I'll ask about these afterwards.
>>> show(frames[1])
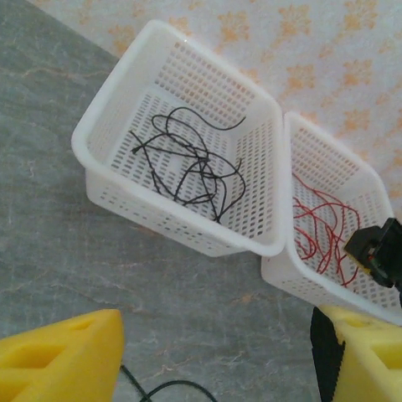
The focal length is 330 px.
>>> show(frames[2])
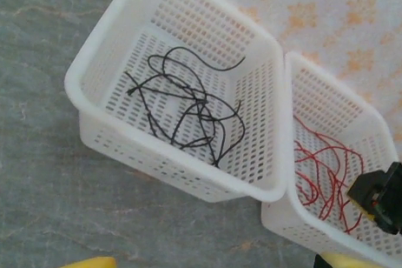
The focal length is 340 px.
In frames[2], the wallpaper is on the right.
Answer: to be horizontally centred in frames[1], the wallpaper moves left.
